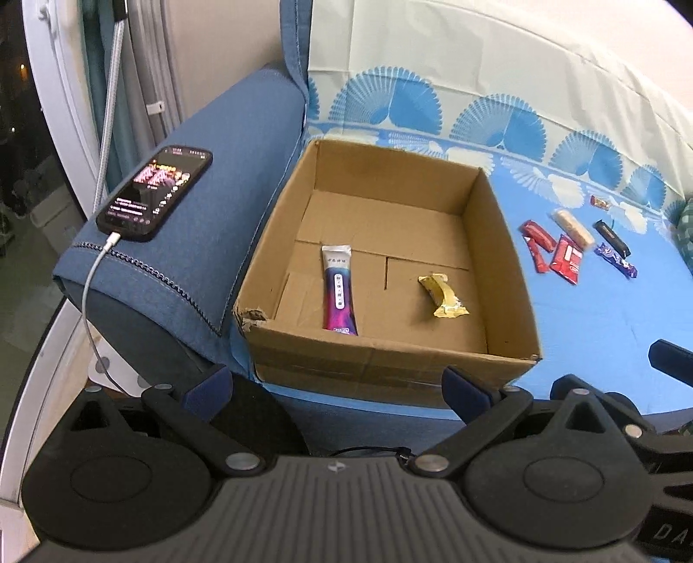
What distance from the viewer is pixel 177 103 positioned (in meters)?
0.841

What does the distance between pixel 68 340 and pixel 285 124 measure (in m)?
0.965

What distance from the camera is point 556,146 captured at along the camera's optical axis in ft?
2.151

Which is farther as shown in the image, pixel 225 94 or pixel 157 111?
pixel 157 111

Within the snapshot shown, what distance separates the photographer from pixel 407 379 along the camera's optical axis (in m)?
0.296

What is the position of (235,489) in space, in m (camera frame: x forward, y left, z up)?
(0.050, 0.019, -0.037)

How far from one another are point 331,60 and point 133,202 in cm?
57.6

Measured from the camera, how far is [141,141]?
69.5 centimetres

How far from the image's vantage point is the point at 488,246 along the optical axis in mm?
409

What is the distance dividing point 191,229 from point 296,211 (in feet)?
0.548

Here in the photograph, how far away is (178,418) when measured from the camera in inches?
2.90

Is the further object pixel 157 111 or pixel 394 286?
pixel 157 111

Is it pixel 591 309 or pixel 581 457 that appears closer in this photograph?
pixel 581 457

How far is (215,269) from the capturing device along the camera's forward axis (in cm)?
32.6

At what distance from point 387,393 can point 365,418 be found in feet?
0.175

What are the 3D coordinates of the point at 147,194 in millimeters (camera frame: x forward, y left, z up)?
(291, 206, 102)

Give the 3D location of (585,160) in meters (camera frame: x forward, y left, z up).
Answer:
(0.655, -0.693, 0.365)

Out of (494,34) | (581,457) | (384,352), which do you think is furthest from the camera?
(494,34)

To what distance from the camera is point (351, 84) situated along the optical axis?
63.6 centimetres

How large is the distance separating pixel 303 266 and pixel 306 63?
52.6cm

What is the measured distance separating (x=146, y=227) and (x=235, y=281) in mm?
131

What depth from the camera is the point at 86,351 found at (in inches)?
30.98

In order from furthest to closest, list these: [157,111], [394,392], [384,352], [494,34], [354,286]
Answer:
1. [157,111]
2. [494,34]
3. [354,286]
4. [394,392]
5. [384,352]
